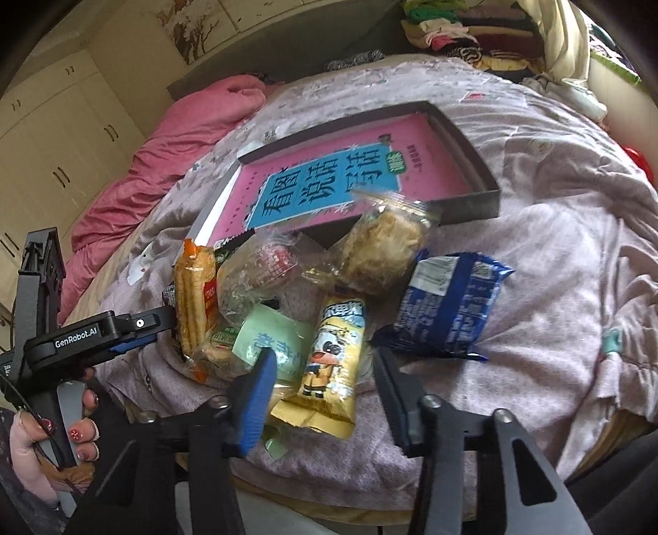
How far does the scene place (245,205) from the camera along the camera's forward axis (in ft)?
0.97

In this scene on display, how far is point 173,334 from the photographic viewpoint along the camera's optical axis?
193 millimetres

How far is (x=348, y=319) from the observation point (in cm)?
14.5

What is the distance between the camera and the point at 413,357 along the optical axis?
0.13 metres

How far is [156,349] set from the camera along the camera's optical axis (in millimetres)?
205

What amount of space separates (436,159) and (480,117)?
13.7cm

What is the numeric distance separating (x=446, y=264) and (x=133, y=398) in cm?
33.0

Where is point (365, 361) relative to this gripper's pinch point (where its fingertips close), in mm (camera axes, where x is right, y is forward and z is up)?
(22, 16, -7)

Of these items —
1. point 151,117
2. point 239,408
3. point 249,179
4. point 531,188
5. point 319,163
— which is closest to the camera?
point 239,408

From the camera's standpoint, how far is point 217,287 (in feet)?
0.50

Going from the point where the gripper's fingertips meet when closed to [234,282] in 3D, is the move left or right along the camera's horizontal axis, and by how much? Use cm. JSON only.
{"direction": "left", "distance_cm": 5.5}

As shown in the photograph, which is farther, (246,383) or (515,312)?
(515,312)

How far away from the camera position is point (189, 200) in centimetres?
33.5

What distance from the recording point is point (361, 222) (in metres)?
0.13

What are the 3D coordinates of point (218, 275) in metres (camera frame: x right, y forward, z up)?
(-0.070, 0.155, 0.008)

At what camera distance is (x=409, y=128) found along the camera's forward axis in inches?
10.14

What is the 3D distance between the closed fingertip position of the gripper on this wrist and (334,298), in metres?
0.04

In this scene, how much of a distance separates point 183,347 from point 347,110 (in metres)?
0.51

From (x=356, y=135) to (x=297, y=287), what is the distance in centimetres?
24.1

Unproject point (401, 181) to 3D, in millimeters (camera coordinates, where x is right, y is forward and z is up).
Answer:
(68, 209, 97)

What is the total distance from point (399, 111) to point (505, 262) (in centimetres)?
25.9

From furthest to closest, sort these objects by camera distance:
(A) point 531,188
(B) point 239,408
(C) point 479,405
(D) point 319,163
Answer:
(D) point 319,163 > (A) point 531,188 > (C) point 479,405 > (B) point 239,408

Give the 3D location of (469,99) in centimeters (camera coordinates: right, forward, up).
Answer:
(24.8, 29.0, 32.5)

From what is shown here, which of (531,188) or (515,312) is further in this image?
(531,188)

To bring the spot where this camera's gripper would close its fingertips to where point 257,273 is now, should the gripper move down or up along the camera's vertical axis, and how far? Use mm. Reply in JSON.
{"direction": "up", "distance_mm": 45}

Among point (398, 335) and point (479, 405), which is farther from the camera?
point (398, 335)

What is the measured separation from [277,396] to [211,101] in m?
0.91
